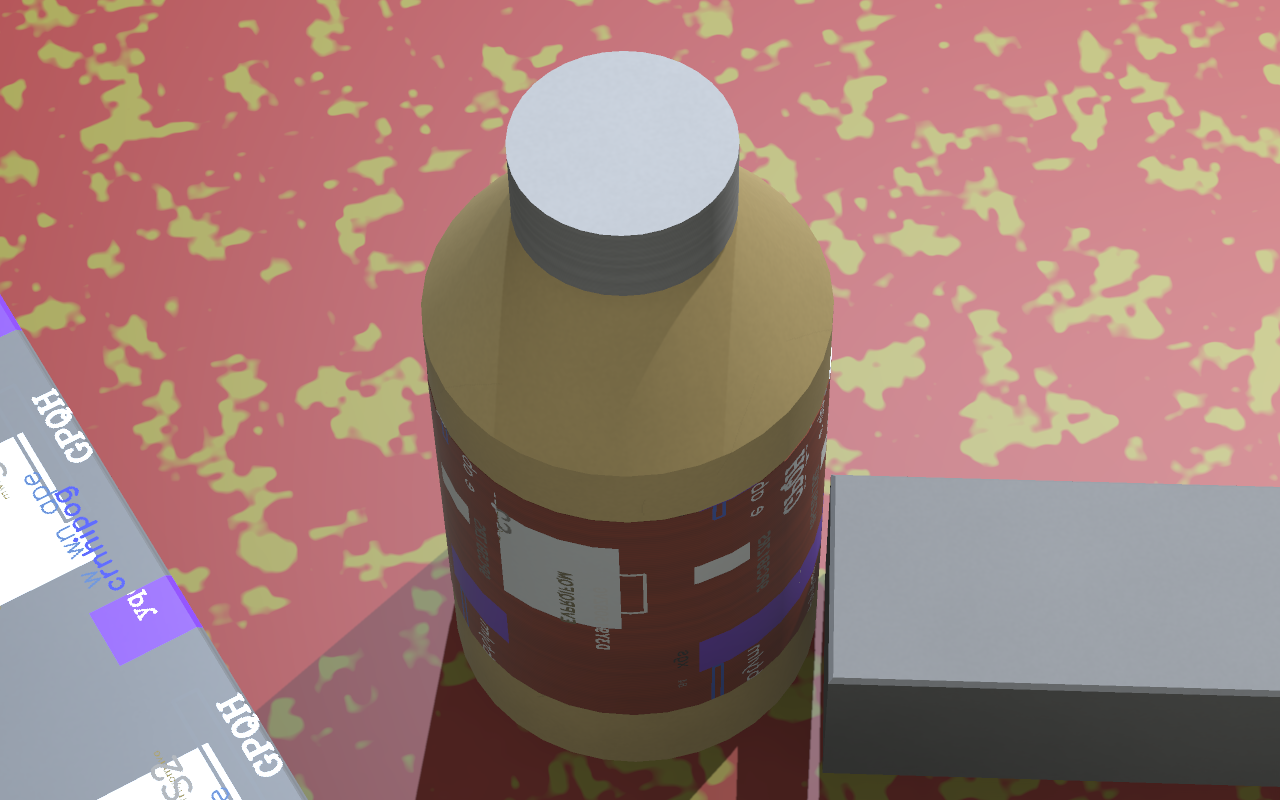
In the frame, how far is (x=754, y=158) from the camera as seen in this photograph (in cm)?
58.2

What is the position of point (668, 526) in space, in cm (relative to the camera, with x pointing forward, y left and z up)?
(46.3, -0.4, -1.7)

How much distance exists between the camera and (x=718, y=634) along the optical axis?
492mm

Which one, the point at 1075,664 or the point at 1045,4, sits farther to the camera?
the point at 1045,4

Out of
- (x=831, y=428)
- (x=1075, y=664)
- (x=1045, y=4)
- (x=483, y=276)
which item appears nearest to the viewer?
(x=483, y=276)

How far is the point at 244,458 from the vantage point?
0.550 m

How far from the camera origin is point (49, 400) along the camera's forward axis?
467 millimetres

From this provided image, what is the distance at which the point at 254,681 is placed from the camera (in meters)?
0.527

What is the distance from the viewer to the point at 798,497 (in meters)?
0.480

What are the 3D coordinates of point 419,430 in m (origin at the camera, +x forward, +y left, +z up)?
(0.552, 0.036, -0.005)

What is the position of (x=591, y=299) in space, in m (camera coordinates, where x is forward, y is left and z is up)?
(0.442, 0.006, 0.013)

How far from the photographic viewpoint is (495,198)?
0.460 m

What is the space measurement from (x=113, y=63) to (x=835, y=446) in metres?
0.147

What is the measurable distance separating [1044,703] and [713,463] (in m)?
0.074

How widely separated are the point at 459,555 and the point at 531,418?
0.172 ft

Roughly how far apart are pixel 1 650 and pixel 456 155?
6.52 inches

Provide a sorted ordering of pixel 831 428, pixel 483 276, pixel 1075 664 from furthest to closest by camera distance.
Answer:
pixel 831 428
pixel 1075 664
pixel 483 276

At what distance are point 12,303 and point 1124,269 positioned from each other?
0.607 feet

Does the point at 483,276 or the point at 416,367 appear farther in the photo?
the point at 416,367

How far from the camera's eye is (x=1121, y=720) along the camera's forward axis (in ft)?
1.635

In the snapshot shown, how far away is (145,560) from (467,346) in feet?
0.168

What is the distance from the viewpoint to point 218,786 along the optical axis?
0.433 m
